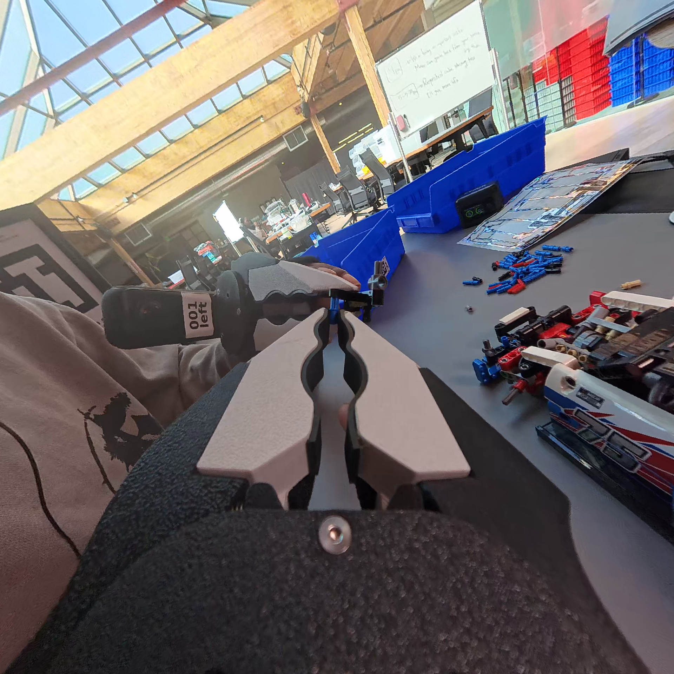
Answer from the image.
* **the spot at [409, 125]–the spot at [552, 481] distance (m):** 3.186
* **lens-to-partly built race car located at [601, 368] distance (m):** 0.143
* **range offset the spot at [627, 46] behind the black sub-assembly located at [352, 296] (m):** 2.928
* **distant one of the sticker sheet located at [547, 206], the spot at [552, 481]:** sticker sheet located at [547, 206]
